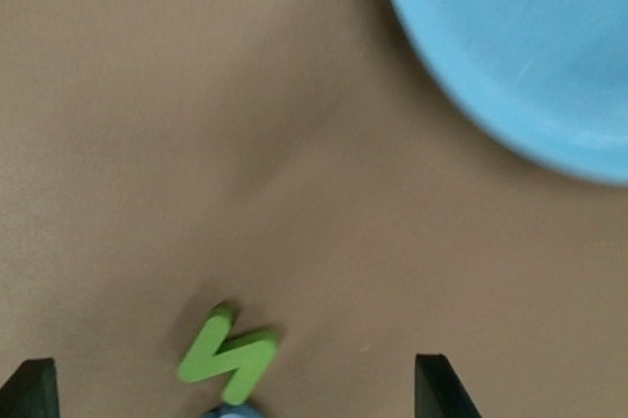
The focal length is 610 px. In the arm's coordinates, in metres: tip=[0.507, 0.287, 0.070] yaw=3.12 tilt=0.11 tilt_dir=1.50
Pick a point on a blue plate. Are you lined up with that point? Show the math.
Blue plate: pixel (614, 61)
Going straight down, the gripper lands at: (246, 260)
Offset right in the image ≈ 0.132 m
Offset up in the image ≈ 0.075 m
Image right, in the arm's axes = (cos(yaw), sin(yaw)) = (cos(3.12), sin(3.12)) = (-1.000, 0.022)
Image up, in the arm's axes = (-sin(yaw), cos(yaw)) = (-0.022, -1.000)
Move = offset right × image right + offset up × image up = 0.132 × (-1.000, 0.022) + 0.075 × (-0.022, -1.000) = (-0.134, -0.072) m
Target = tip + move = (0.507, 0.287) + (-0.134, -0.072) = (0.373, 0.215) m
Length of the move = √((-0.134)² + (-0.072)²) = 0.152 m
Lined up (within 0.02 m)? 0.152 ≥ 0.02, so no
